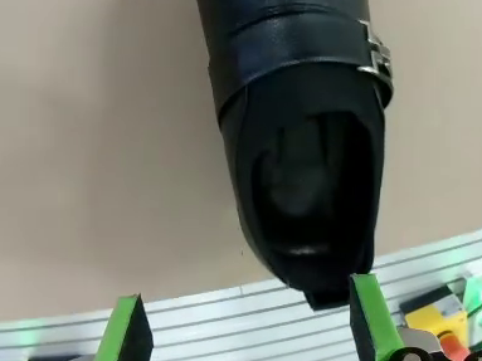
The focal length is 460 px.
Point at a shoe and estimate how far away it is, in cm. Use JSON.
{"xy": [290, 54], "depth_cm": 16.2}
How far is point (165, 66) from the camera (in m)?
0.244
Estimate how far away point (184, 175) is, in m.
0.278
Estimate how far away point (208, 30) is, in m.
0.189
